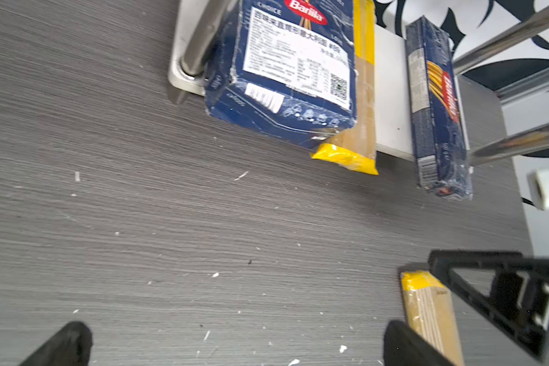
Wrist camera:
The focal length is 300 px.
what correction lines the end effector up with the wide blue Barilla pack at (280, 68)? horizontal and vertical
Measure in centimeters. Use signs: + is right and up. Answer: (5, 4)
In image terms, is the yellow pasta package at (349, 149) left of the end effector? Answer: no
How much reach is still needed along the approach axis to get level with the yellow pasta package at (349, 149) (centimeters)? Answer: 25
Can you tell how far the wide blue Barilla pack at (280, 68) is from the camera (centimeters)? Answer: 28
